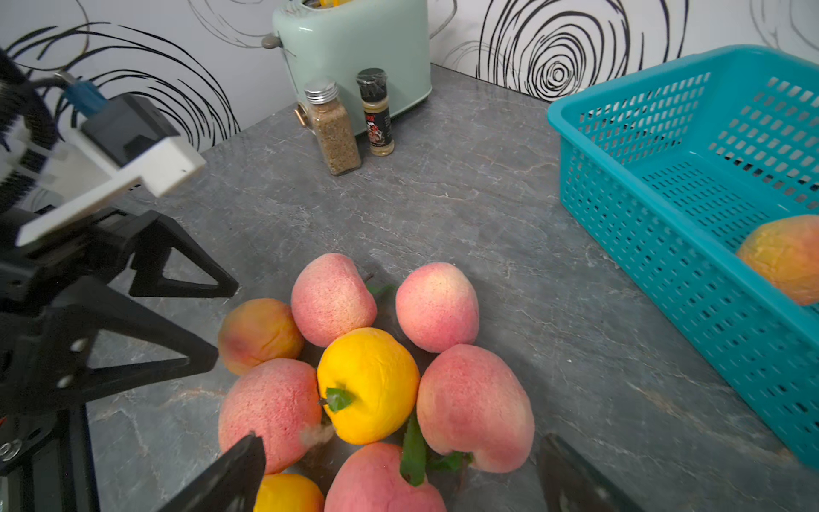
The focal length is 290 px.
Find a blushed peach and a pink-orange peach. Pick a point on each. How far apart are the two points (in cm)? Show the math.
Blushed peach: pixel (436, 299), depth ≈ 22.9 cm
Pink-orange peach: pixel (476, 417), depth ≈ 17.4 cm
Offset across the image ≈ 6.2 cm
Depth offset = 22.9 - 17.4 = 5.5 cm
Straight-line distance = √(offset across the image² + depth offset²) = √(6.2² + 5.5²) = 8.3 cm
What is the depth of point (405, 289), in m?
0.247
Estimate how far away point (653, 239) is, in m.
0.231
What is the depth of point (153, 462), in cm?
24.7
